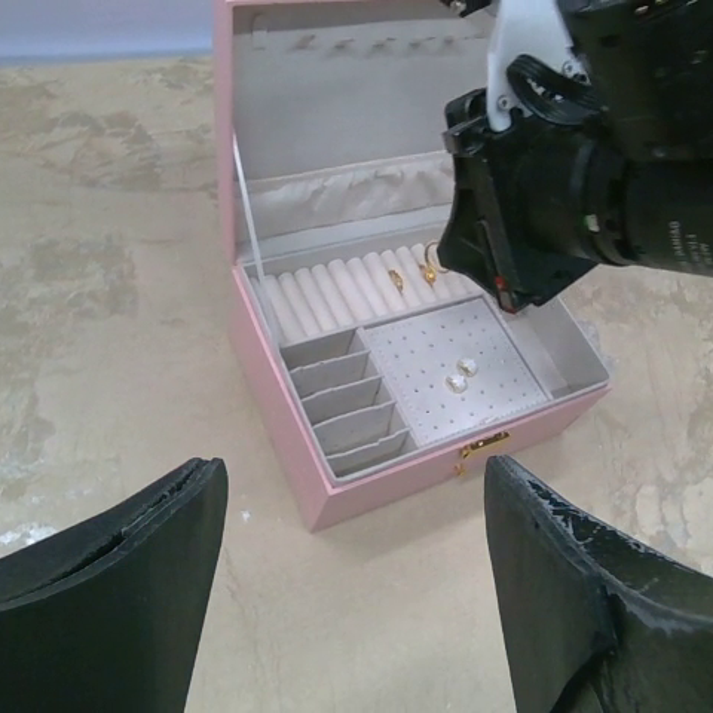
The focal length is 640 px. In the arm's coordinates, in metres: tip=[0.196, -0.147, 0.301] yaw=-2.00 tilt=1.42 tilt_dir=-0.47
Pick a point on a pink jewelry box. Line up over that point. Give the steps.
Pink jewelry box: at (339, 73)
Going straight down, the gripper lands at: (259, 661)
Offset right in the image: about 0.000 m
Offset up in the image: about 0.295 m
Image right, in the arm's axes = (cos(yaw), sin(yaw)) = (cos(-2.00), sin(-2.00)) = (-0.416, -0.909)
Image up, in the arm's axes = (-sin(yaw), cos(yaw)) = (0.909, -0.416)
Move = offset right * image right + offset up * image up = 0.000 * (-0.416, -0.909) + 0.295 * (0.909, -0.416) = (0.268, -0.123) m
Target = tip + move = (0.196, -0.147) + (0.268, -0.123) = (0.464, -0.270) m
Distance to move = sqrt(0.268^2 + (-0.123)^2) = 0.295 m
Lined up to begin with (within 0.02 m)? 0.295 >= 0.02, so no
